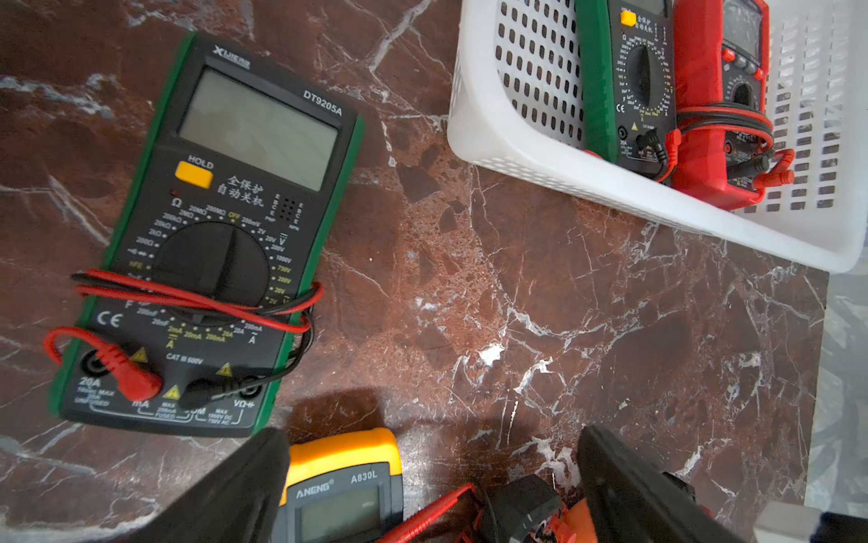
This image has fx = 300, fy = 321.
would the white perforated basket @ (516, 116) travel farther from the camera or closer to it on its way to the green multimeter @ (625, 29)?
Farther
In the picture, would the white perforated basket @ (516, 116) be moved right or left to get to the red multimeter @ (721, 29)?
Right
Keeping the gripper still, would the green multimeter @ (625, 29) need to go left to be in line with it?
Yes
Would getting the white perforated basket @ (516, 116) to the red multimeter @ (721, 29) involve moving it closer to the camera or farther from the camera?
Farther
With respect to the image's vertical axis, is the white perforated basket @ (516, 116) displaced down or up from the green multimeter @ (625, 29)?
Down
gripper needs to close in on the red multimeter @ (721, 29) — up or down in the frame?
Up
